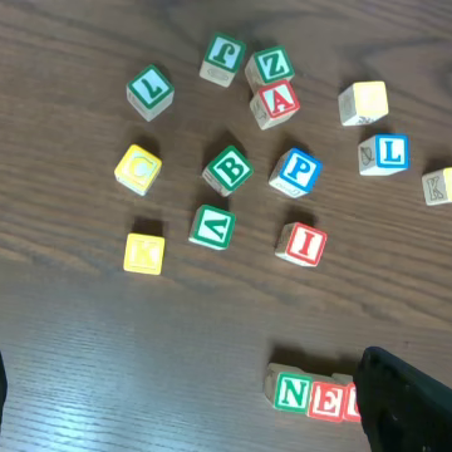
will need to grip the red-faced cube at pixel (301, 244), how wide is it
A rough figure will do. Answer in a sentence.
The red-faced cube at pixel (301, 244) is approximately 4 centimetres in width.
Width across the green-faced cube at pixel (151, 89), please. A rough figure will do. Answer in a sentence.
In reality, the green-faced cube at pixel (151, 89) is 3 centimetres wide.
Let me know whether the yellow cube at pixel (145, 245) exceeds 1.3 centimetres in width.
yes
